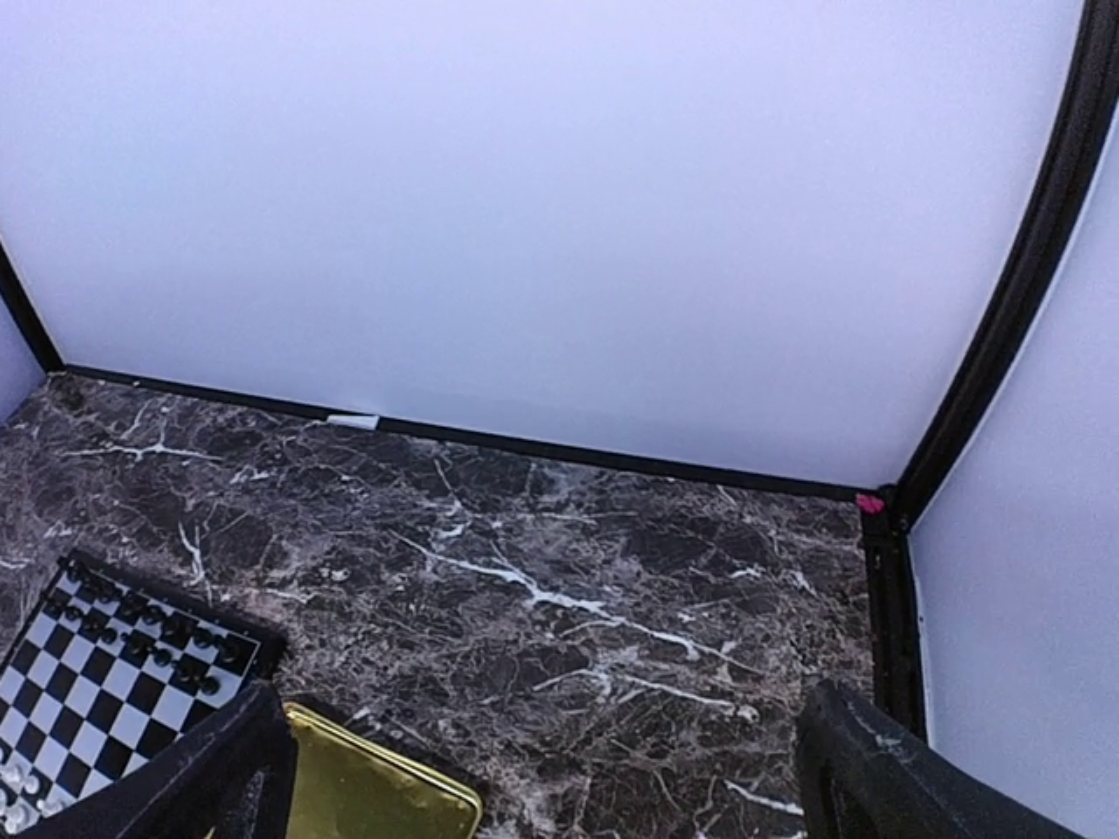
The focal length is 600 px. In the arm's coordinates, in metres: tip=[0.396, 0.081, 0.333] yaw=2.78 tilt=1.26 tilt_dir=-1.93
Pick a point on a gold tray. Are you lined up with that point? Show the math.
Gold tray: pixel (359, 790)
Where the gripper would land, going straight down: below the image
Gap right in the image ≈ -0.134 m
Gap up in the image ≈ 0.047 m
Image right, in the arm's axes = (cos(yaw), sin(yaw)) = (cos(2.78), sin(2.78)) = (-0.935, 0.354)
Image up, in the arm's axes = (-sin(yaw), cos(yaw)) = (-0.354, -0.935)
Move = gap right × image right + gap up × image up = -0.134 × (-0.935, 0.354) + 0.047 × (-0.354, -0.935) = (0.109, -0.091) m
Target = tip + move = (0.396, 0.081) + (0.109, -0.091) = (0.505, -0.010) m
Distance to move = √(0.109² + (-0.091)²) = 0.142 m
Lined up (within 0.02 m)? 0.142 ≥ 0.02, so no
